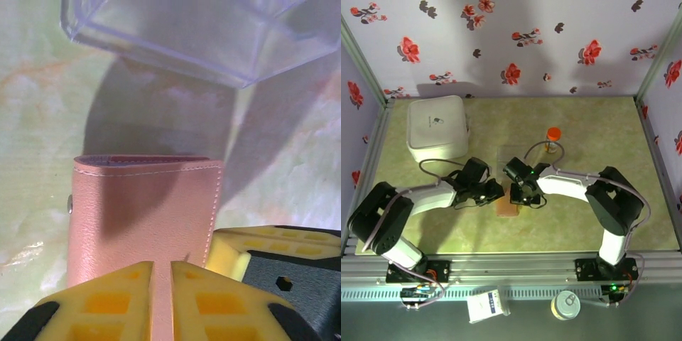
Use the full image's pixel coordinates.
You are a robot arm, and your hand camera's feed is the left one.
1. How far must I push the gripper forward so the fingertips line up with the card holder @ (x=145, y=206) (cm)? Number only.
1.4
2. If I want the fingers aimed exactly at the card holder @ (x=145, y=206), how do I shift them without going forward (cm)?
left 0.6, up 1.1
